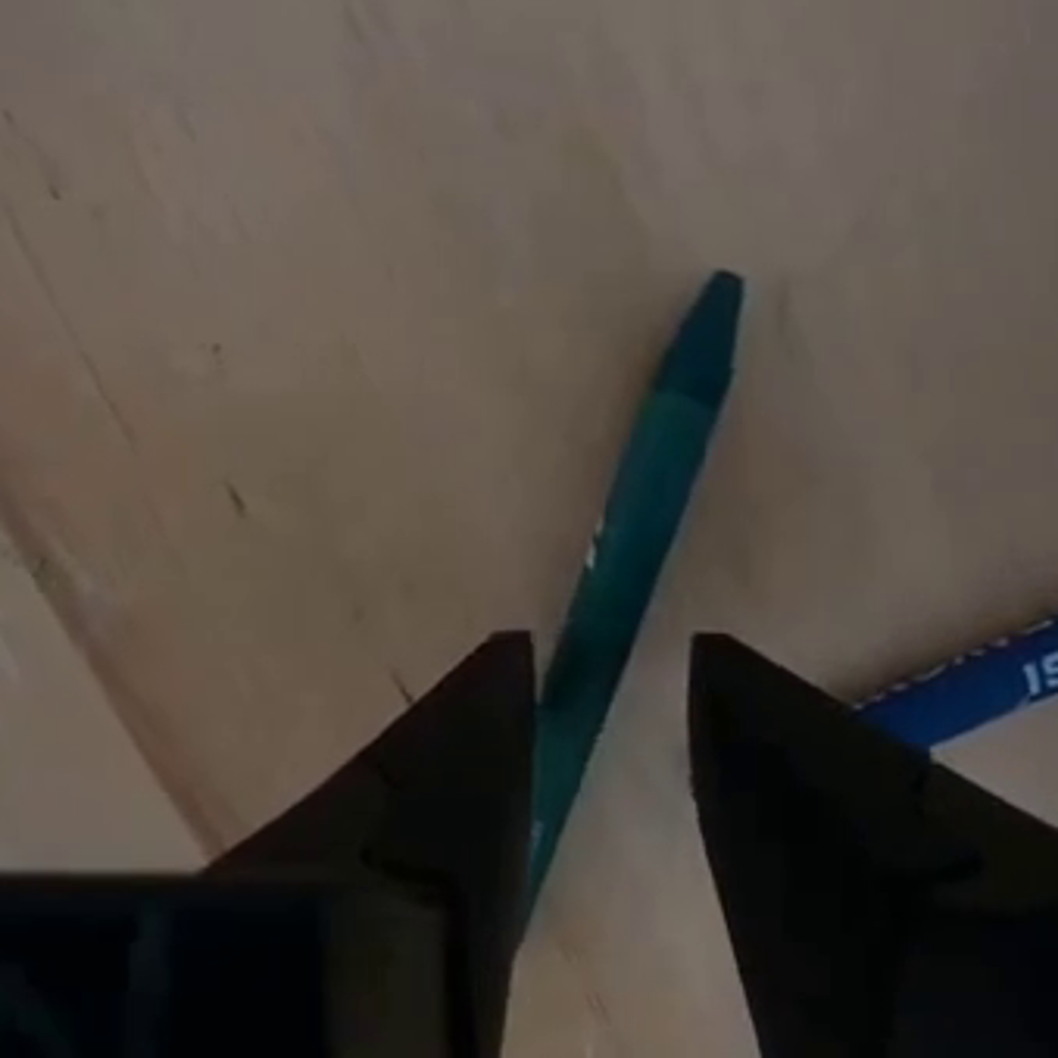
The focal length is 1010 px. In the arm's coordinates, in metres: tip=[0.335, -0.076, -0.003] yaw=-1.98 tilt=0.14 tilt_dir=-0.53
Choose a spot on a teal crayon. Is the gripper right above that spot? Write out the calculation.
Teal crayon: pixel (631, 553)
Going straight down, the gripper lands at: (626, 676)
Gap right in the picture ≈ 0.000 m
Gap up in the picture ≈ 0.014 m
Picture right, in the arm's axes = (cos(yaw), sin(yaw)) = (cos(-1.98), sin(-1.98)) = (-0.398, -0.917)
Picture up, in the arm's axes = (-sin(yaw), cos(yaw)) = (0.917, -0.398)
Move = gap right × picture right + gap up × picture up = 0.000 × (-0.398, -0.917) + 0.014 × (0.917, -0.398) = (0.013, -0.006) m
New position = tip + move = (0.335, -0.076) + (0.013, -0.006) = (0.348, -0.082) m
Length of the move = √(0.013² + (-0.006)²) = 0.014 m
Lined up (within 0.02 m)? 0.014 < 0.02, so yes
